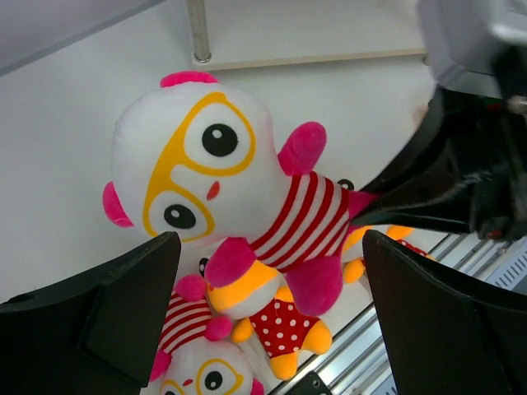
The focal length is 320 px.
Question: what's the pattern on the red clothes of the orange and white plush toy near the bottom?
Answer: it has small white dots.

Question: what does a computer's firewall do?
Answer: it filters network traffic to block connections that aren't allowed.

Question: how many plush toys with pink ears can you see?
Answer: there are two of them.

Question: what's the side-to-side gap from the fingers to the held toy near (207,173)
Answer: left 38 mm

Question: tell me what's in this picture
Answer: a black robotic gripper is holding a pink and white plush toy above some other soft toys, with a pale surface behind them.

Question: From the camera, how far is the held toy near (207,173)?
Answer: ~193 mm

